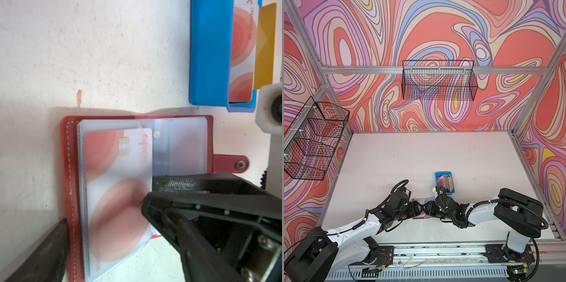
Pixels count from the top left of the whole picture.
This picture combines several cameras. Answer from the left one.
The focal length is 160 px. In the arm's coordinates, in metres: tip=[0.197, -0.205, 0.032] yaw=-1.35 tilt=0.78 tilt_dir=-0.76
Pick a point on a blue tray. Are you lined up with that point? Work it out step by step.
Blue tray: pixel (210, 49)
Going straight down, the gripper lands at: (112, 221)
Gap right in the picture ≈ 0.102 m
Gap up in the picture ≈ 0.124 m
Picture right, in the arm's axes = (cos(yaw), sin(yaw)) = (cos(-1.35), sin(-1.35)) = (0.219, -0.976)
Picture up, in the arm's axes = (-sin(yaw), cos(yaw)) = (0.976, 0.219)
Move = gap right × picture right + gap up × picture up = 0.102 × (0.219, -0.976) + 0.124 × (0.976, 0.219) = (0.143, -0.072) m
Target = tip + move = (0.197, -0.205) + (0.143, -0.072) = (0.340, -0.277) m
Length of the move = √(0.143² + (-0.072)²) = 0.160 m
Lined up (within 0.02 m)? 0.160 ≥ 0.02, so no
